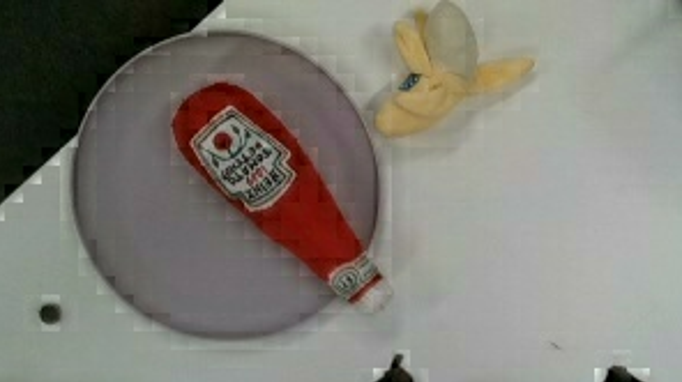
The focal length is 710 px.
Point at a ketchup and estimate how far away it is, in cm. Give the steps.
Location: (240, 148)
Opposite edges: (260, 226), (316, 170)
Apparent size = sqrt((316 - 260)**2 + (226 - 170)**2) = 79 px
Real size ~ 5.8 cm
Distance = focal length * real size / apparent size = 710 * 5.8 / 79 = 52.1 cm
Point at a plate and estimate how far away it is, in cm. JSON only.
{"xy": [183, 256], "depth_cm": 56.8}
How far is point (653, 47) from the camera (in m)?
0.595
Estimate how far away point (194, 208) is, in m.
0.560
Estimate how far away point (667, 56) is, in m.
0.596
